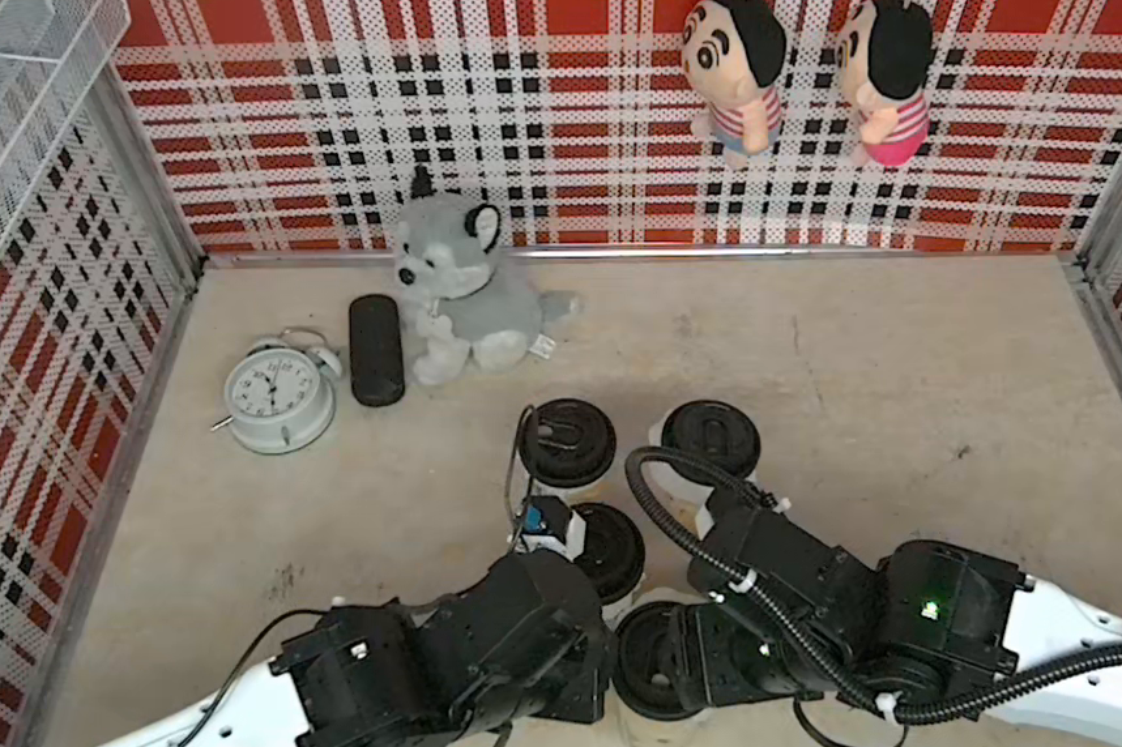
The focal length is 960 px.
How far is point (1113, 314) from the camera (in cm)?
123.4
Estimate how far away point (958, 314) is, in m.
1.193
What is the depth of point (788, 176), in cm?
121.8
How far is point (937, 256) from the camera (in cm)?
127.7
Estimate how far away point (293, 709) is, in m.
0.481
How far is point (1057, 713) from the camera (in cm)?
46.1
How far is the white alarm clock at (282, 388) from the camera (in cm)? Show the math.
True size ~ 12.5 cm
Endpoints: (230, 370), (335, 406)
Size in pixels = sqrt((335 - 230)**2 + (406 - 370)**2) = 111 px
Depth = focal length * true size / size in pixels = 960 * 12.5 / 111 = 108.1 cm
